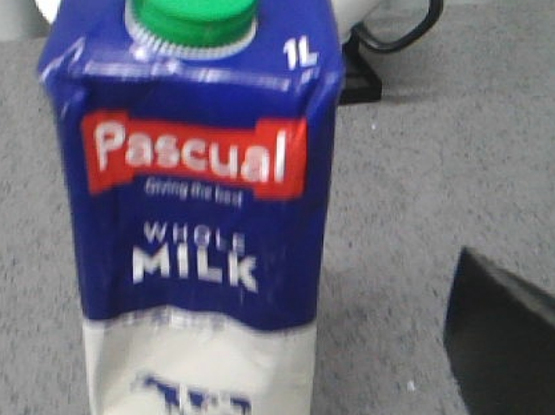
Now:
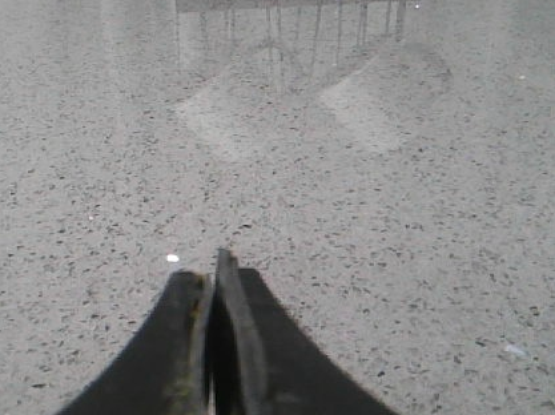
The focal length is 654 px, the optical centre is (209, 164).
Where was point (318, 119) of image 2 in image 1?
out of view
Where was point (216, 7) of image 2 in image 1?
hidden
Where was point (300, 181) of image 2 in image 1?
out of view
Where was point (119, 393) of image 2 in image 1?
on the gripper
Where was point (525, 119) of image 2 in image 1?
out of view
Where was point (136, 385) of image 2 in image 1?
on the gripper
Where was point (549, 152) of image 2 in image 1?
out of view
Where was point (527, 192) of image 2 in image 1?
out of view
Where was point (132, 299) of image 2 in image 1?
out of view
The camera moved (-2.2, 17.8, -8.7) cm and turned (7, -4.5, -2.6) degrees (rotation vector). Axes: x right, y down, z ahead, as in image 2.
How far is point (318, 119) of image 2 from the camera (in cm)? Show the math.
Match in image 1: out of view, so can't triangulate
Estimated depth ≈ 34.0 cm
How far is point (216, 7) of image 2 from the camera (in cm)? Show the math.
Match in image 1: hidden, so can't triangulate
Estimated depth ≈ 53.3 cm
